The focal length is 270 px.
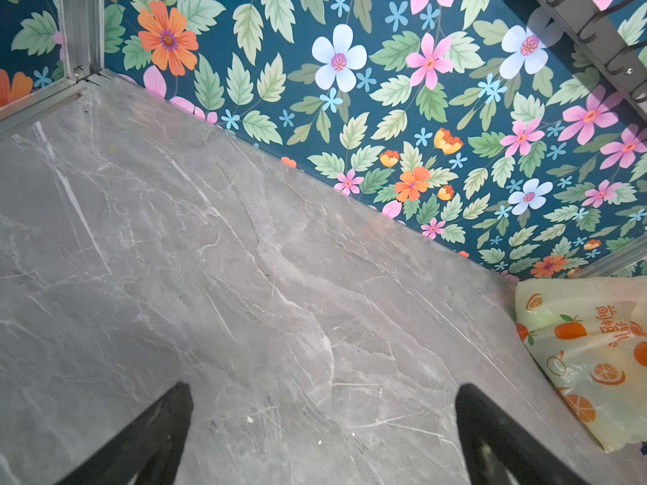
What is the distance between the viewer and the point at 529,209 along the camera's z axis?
627 millimetres

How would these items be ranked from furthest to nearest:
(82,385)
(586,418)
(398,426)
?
(586,418) → (398,426) → (82,385)

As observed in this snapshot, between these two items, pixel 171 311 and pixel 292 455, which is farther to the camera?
pixel 171 311

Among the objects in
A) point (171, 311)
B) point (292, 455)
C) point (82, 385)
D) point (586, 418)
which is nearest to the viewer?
point (82, 385)

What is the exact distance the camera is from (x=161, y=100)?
17.34 inches

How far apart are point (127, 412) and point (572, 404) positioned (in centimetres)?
68.2

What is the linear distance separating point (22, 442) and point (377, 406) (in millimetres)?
288

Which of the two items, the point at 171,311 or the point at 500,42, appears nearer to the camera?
the point at 171,311

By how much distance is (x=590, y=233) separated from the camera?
0.668 m

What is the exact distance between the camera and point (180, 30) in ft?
1.372

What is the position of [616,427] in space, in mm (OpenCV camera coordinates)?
(498, 293, 452)

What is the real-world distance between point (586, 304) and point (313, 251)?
55.2 cm

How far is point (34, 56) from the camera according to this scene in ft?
1.225

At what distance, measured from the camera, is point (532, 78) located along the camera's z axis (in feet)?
1.496

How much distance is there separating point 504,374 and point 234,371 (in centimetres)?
46.0

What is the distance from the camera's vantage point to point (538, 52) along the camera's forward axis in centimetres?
43.2

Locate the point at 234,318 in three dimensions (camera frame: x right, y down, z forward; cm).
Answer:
(-9.3, 7.4, 28.4)

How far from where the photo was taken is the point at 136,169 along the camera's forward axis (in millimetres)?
337

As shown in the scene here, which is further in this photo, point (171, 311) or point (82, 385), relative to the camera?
point (171, 311)

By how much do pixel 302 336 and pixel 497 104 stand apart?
504 mm

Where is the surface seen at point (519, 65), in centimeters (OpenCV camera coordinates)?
(32.2, -27.2, 44.5)

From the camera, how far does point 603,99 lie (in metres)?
0.474

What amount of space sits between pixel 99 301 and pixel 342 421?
248mm
